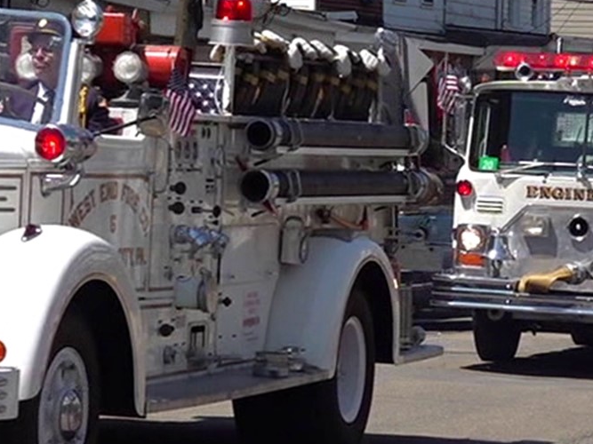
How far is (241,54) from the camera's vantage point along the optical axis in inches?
474

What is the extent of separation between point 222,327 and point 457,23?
114 ft

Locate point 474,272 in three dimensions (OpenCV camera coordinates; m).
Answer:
(1.53, 0.43, 19.68)

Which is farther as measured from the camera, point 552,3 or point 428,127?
point 552,3

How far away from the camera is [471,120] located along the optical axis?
19.8 meters

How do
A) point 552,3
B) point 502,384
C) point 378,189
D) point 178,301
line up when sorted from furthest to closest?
1. point 552,3
2. point 502,384
3. point 378,189
4. point 178,301

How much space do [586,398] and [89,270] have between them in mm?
8019

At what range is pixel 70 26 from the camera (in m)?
11.0

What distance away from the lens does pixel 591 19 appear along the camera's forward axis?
186 feet

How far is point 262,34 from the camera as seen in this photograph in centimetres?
1240

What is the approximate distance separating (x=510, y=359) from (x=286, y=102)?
27.2 ft

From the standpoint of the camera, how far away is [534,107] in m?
19.6

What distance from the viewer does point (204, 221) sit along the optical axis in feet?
38.7

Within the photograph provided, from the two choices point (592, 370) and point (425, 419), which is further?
point (592, 370)

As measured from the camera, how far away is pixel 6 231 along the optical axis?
33.5ft

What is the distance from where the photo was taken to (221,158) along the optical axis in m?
12.0

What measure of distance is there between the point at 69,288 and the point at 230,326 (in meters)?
2.34

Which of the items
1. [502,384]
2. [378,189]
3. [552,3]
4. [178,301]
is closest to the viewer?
[178,301]

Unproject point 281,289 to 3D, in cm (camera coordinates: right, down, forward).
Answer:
(-8, 37, 1274)

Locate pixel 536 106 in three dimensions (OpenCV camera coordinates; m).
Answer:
(2.06, -1.00, 19.63)

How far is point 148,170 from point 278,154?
3.77 feet

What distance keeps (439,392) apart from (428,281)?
6387 millimetres

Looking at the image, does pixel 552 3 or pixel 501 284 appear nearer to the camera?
pixel 501 284
